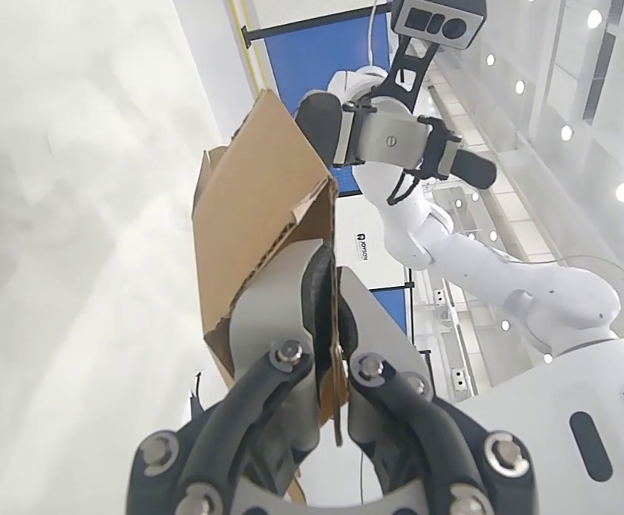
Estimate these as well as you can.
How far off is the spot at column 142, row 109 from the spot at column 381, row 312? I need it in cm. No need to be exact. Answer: 42
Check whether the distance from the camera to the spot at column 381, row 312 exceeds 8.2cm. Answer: Yep.
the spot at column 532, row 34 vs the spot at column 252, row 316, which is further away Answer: spot at column 532, row 34
